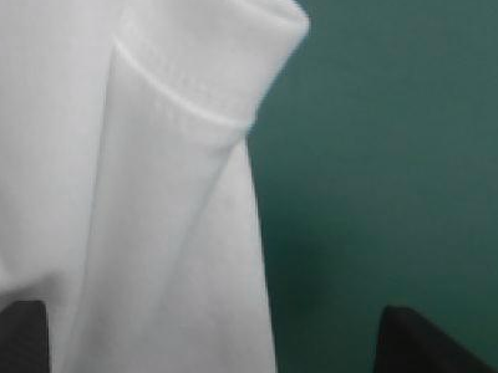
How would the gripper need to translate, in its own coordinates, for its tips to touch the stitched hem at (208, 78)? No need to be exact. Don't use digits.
left by zero centimetres, up by five centimetres, forward by three centimetres
